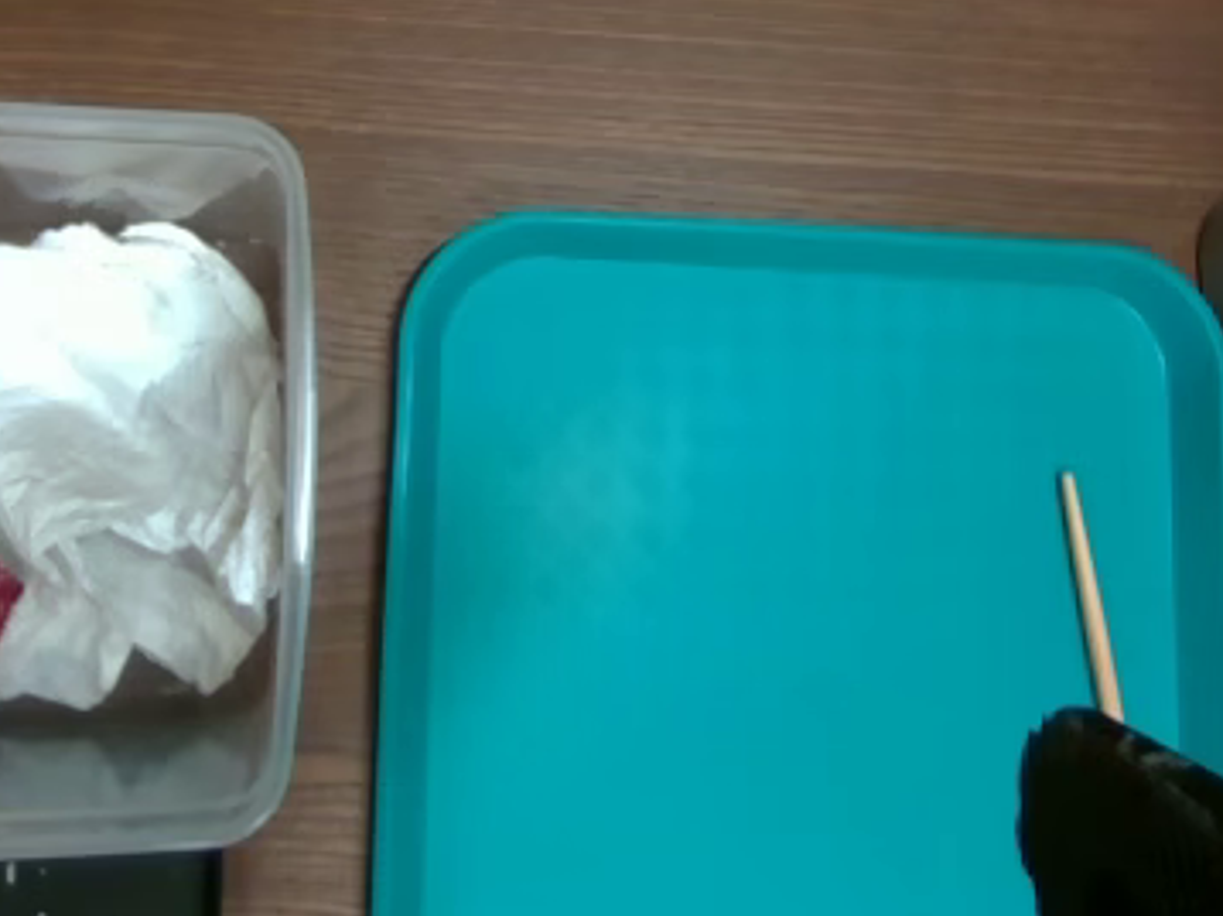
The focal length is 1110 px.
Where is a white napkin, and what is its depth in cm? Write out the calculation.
Location: (80, 394)
Edges: (27, 247), (27, 695)
Size in pixels = 695 - 247 = 448 px
True size ≈ 13.9 cm
Depth = focal length · true size / size in pixels = 1110 · 13.9 / 448 = 34.4 cm
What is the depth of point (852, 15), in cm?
42.7
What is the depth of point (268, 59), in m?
0.393
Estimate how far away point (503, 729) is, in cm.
37.1
